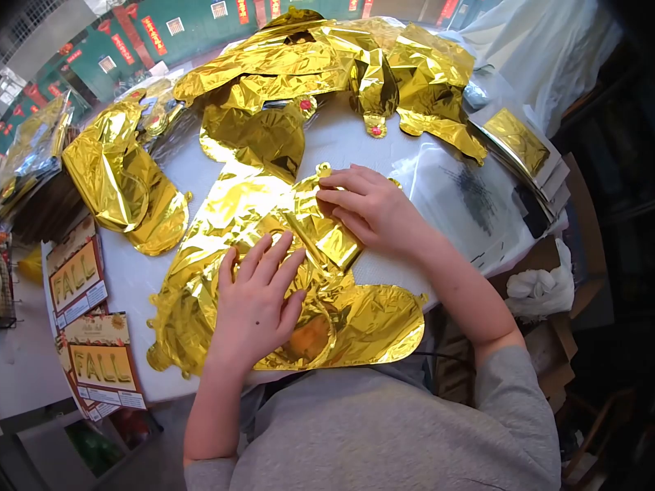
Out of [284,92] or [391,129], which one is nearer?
[284,92]

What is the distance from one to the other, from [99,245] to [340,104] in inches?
18.80

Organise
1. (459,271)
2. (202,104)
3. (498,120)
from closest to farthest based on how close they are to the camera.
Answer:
(459,271), (202,104), (498,120)

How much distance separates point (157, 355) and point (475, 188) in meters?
0.579

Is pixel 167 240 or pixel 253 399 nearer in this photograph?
pixel 167 240

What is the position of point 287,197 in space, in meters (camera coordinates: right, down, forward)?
(-0.055, -0.067, 0.344)

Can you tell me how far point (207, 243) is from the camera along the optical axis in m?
0.322

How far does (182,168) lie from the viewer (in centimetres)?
34.0

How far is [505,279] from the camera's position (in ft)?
1.995

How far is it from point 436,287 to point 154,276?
400 mm

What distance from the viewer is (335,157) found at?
36.6 cm

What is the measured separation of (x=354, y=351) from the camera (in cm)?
31.4

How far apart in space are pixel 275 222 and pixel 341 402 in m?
0.253

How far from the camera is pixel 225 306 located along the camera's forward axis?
10.57 inches

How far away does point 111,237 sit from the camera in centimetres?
30.6

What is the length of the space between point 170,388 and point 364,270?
33.7 cm

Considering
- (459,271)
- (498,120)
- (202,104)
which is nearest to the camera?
(459,271)

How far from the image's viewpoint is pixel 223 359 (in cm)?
23.8

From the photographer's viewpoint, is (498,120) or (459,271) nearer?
(459,271)

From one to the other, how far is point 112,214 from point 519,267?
0.940 m

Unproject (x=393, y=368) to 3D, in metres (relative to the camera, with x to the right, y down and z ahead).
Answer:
(0.130, 0.234, 0.431)

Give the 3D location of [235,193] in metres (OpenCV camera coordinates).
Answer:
(-0.129, -0.075, 0.338)

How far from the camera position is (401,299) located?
333 mm
